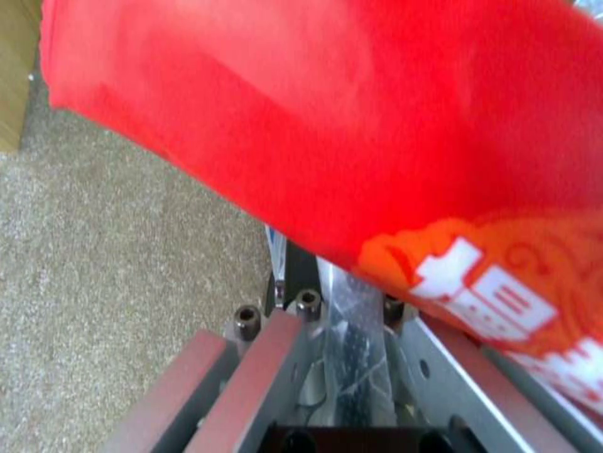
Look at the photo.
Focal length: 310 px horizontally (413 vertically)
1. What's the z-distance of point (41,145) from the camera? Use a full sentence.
Relative to the camera, point (41,145) sits at a depth of 0.320 m.
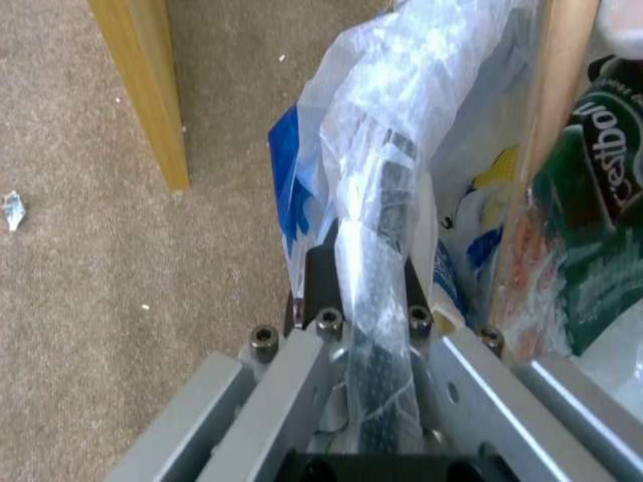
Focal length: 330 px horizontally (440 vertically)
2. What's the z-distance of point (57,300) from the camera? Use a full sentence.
Relative to the camera, point (57,300) sits at a depth of 0.362 m.
